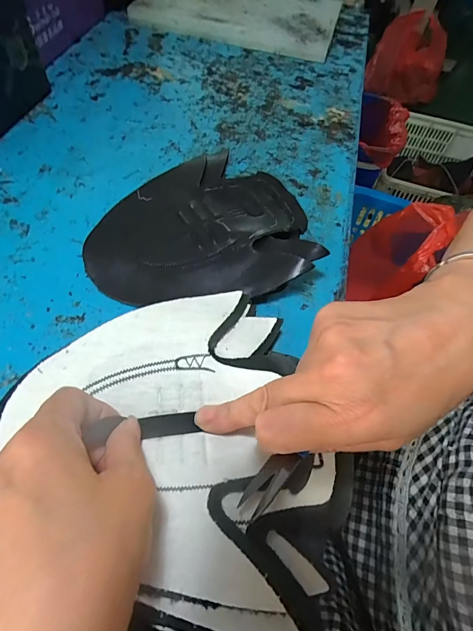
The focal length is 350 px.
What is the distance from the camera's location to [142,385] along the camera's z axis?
220mm

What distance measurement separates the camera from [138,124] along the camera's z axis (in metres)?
0.41

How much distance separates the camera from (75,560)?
11.4 centimetres

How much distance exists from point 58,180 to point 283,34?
0.40 m

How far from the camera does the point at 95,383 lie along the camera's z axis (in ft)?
0.71

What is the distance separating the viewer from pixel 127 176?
0.36 meters

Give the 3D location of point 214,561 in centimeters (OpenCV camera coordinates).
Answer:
(-1.0, 11.9, 17.2)

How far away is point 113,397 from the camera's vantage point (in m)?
0.21

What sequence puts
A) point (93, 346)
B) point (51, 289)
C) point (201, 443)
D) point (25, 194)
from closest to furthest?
point (201, 443) < point (93, 346) < point (51, 289) < point (25, 194)

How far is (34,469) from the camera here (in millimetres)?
134

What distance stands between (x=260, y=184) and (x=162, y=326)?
0.651ft

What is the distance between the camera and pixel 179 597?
0.16m

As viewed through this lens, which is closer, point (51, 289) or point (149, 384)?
point (149, 384)

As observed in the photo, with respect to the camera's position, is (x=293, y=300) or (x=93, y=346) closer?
(x=93, y=346)

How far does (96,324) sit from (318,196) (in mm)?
250

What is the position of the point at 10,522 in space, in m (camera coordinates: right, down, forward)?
(-0.076, 0.070, 0.120)

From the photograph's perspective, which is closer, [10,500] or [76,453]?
[10,500]

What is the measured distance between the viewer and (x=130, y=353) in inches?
8.96

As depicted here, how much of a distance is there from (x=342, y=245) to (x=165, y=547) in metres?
0.27

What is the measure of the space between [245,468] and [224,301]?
0.377 ft

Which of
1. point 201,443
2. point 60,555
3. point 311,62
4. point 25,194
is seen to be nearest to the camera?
point 60,555

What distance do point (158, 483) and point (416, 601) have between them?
0.19 m

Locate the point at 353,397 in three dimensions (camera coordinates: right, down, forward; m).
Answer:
(0.052, 0.036, 0.157)
